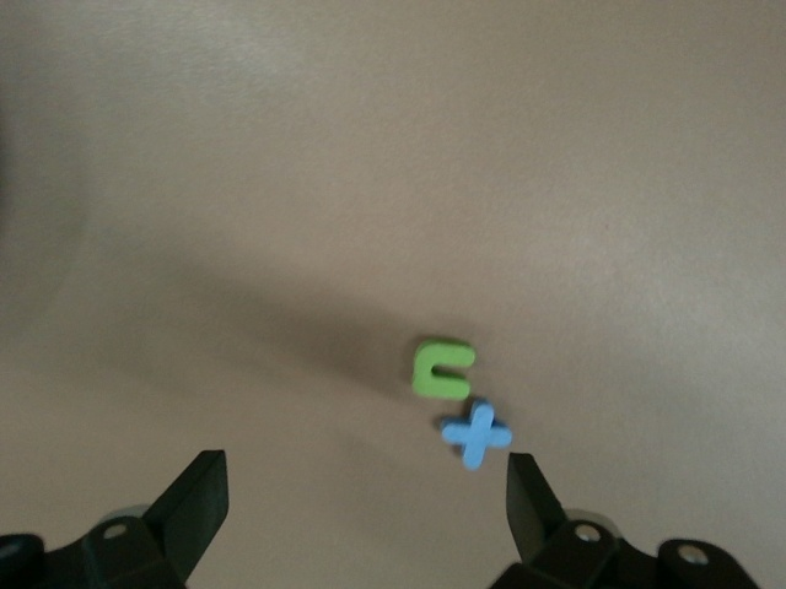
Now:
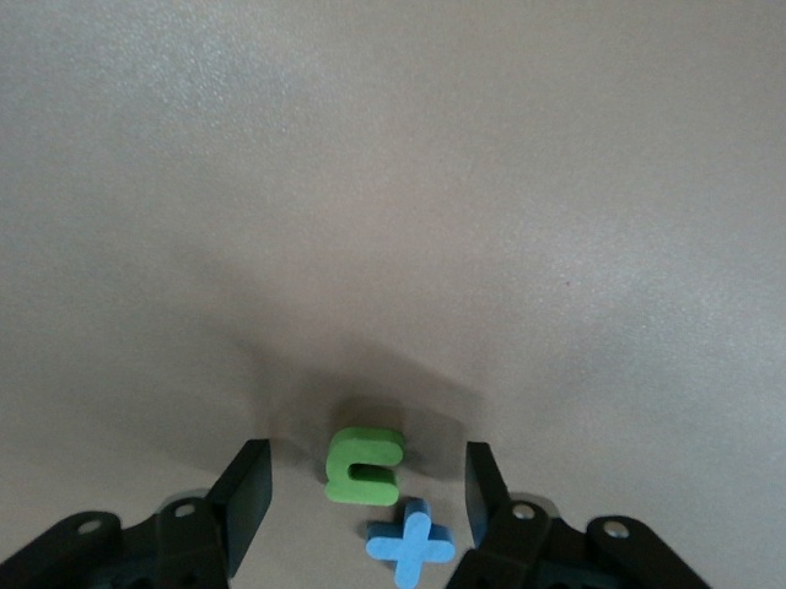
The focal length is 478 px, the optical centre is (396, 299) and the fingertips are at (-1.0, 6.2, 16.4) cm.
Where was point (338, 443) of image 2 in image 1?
[423, 349]
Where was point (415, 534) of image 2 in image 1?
[481, 423]
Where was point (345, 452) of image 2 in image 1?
[430, 355]
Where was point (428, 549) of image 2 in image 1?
[490, 435]
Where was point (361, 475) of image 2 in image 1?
[441, 373]
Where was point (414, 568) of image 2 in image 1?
[479, 451]
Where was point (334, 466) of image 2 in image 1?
[420, 367]
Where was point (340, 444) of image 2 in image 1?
[425, 350]
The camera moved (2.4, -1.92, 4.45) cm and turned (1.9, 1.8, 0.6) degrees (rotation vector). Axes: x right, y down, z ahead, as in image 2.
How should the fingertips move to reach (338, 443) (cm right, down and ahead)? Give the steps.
In image 1: (423, 349)
Lens distortion: small
Without the rotation = (423, 349) rotated by (-1.9, -1.8, -0.6) degrees = (409, 365)
Disparity in y = 365 - 443 = -78 px
Pixels from centre = 365 - 299 = 66 px
Depth = (focal length * move down - pixels from centre * move ahead) / disparity = (478 * (-1.92) - 66 * 4.45) / (-78) = (-917.76 - 293.7) / (-78) = -1211.46 / (-78) = 15.5 cm
Right of the camera = (x - centre x) * depth / focal length = (338 - 396) * 15.5 / 478 = -1.9 cm
Down from the camera = (y - centre y) * depth / focal length = (443 - 299) * 15.5 / 478 = 4.7 cm
Offset = (right, down, depth) - fingertips = (-1.9, 4.7, 15.5) - (-1.0, 6.2, 16.4) = (-0.9, -1.5, -0.9) cm
Is that point where the fingertips would close? maybe
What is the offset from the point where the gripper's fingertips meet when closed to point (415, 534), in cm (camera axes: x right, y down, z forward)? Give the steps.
In image 1: (481, 423)
Lens distortion: small
Without the rotation = (481, 423) rotated by (-1.9, -1.8, -0.6) degrees = (468, 439)
Disparity in y = 439 - 534 = -95 px
Pixels from centre = 439 - 299 = 140 px
Depth = (focal length * move down - pixels from centre * move ahead) / disparity = (478 * (-1.92) - 140 * 4.45) / (-95) = (-917.76 - 623) / (-95) = -1540.76 / (-95) = 16.2 cm
Right of the camera = (x - centre x) * depth / focal length = (415 - 396) * 16.2 / 478 = 0.6 cm
Down from the camera = (y - centre y) * depth / focal length = (534 - 299) * 16.2 / 478 = 8.0 cm
Offset = (right, down, depth) - fingertips = (0.6, 8.0, 16.2) - (-1.0, 6.2, 16.4) = (1.6, 1.8, -0.2) cm
Is that point where the fingertips would close? no
